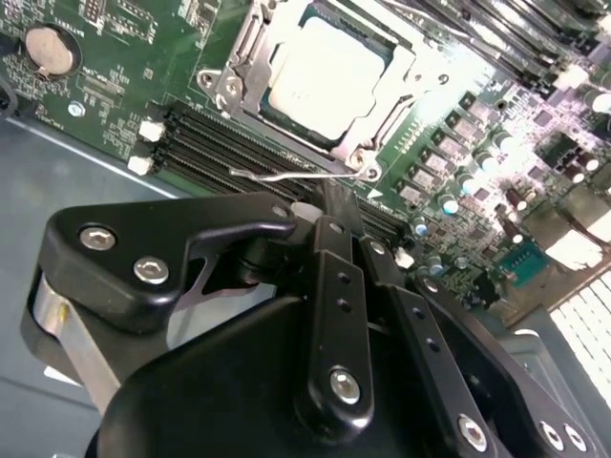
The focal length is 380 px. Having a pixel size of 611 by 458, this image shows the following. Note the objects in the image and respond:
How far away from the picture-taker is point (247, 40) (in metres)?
0.161

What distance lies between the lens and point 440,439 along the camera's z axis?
6.2 cm

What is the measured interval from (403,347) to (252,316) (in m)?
0.033

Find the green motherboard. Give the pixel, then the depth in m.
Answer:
(96,86), 0.181 m

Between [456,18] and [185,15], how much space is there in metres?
0.115

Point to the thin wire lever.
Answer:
(297,174)

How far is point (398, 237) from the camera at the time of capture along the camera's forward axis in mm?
215

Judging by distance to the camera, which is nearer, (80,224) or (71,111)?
(80,224)

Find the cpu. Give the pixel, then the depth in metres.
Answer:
[325,67], 0.164 metres

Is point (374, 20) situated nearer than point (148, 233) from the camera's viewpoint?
No

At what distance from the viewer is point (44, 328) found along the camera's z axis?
0.254 ft

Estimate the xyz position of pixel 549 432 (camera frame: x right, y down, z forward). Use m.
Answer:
(0.050, 0.042, 0.077)

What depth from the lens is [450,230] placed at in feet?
0.717

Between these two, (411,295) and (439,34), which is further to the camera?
(439,34)

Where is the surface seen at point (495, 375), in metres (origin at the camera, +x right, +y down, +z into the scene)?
(0.046, 0.036, 0.091)

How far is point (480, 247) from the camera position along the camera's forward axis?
0.225 metres

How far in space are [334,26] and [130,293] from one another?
13.9cm

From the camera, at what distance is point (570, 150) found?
177mm

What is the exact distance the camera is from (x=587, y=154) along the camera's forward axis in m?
0.181

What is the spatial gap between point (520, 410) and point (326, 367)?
48 millimetres
